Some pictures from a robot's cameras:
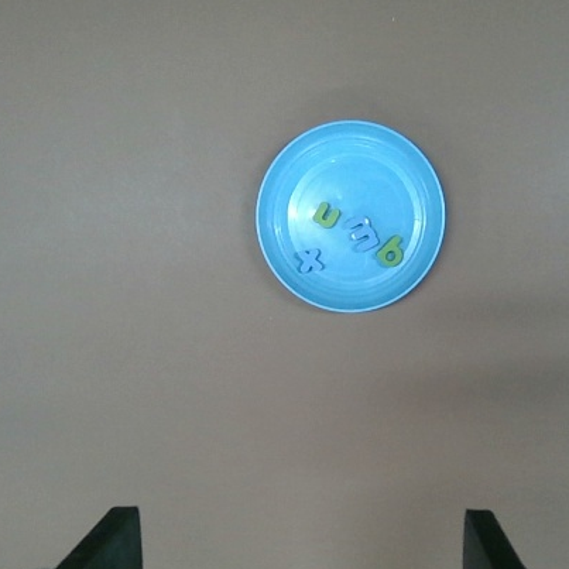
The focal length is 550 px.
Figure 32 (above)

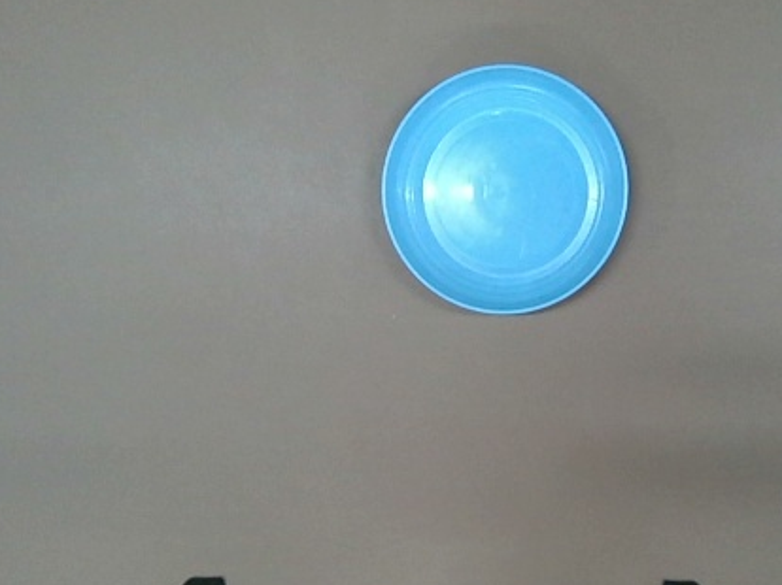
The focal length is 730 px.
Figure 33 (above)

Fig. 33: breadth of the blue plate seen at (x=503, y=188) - 0.202 m
